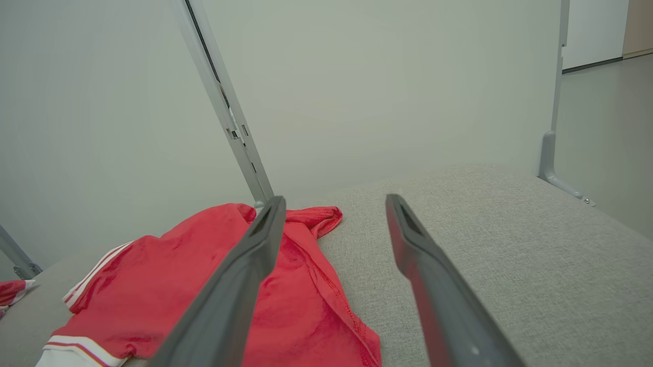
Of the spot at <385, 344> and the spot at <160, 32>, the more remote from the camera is the spot at <160, 32>.
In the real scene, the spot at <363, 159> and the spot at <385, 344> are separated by 66.0 cm, point to point.
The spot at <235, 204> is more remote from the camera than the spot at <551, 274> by 19.6 cm.
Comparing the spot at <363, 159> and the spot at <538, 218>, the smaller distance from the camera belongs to the spot at <538, 218>.
